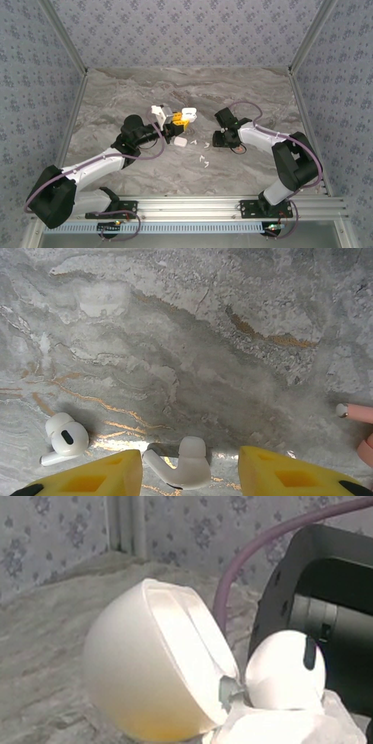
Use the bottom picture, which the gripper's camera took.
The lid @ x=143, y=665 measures 2.1 cm across.
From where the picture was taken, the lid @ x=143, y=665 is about 6.7 cm away.
